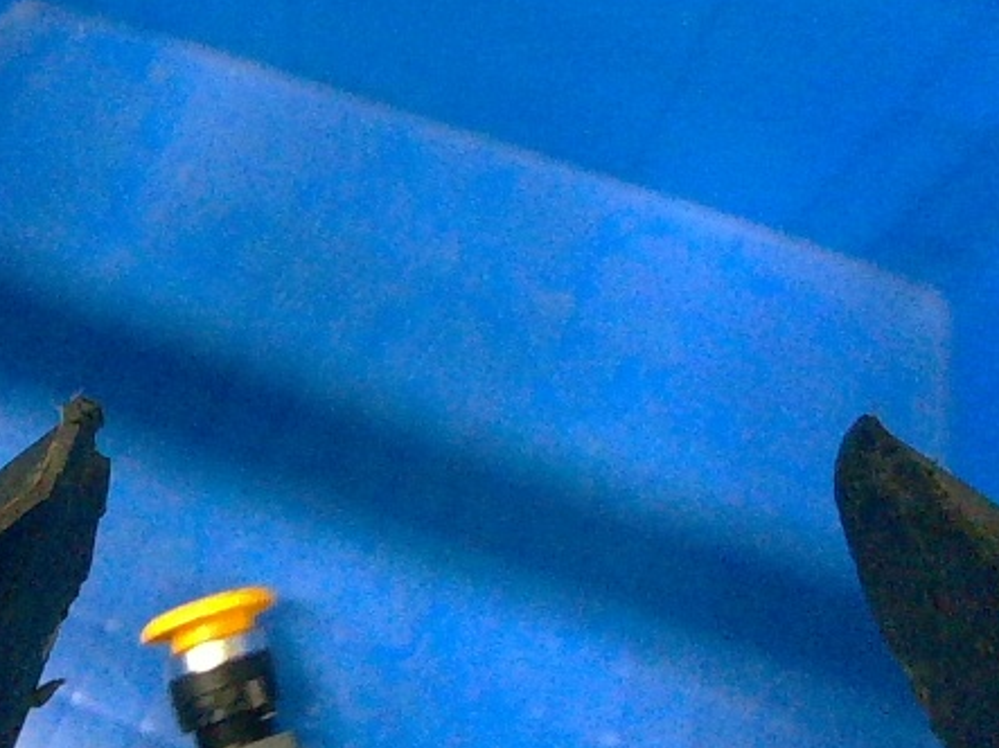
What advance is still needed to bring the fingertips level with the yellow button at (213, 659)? roughly 7.9 centimeters
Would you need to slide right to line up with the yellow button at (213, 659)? nope
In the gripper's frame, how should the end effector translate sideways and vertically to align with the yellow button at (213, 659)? left 5.8 centimeters, down 14.6 centimeters
